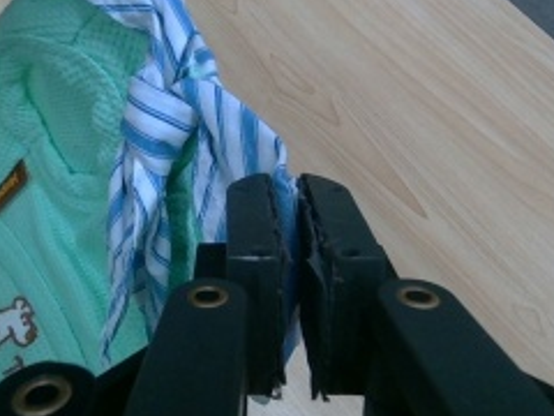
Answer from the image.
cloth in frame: Y
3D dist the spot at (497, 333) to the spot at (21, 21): 251 mm
